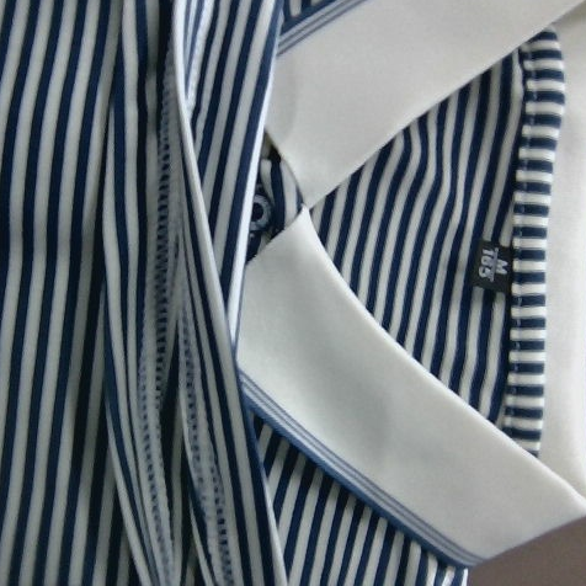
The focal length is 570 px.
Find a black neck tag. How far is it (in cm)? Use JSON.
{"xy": [493, 265], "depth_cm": 17.0}
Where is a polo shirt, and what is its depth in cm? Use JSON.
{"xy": [153, 328], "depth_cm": 15.0}
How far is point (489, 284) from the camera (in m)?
0.170
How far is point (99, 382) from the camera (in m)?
0.153
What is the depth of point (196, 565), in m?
0.154
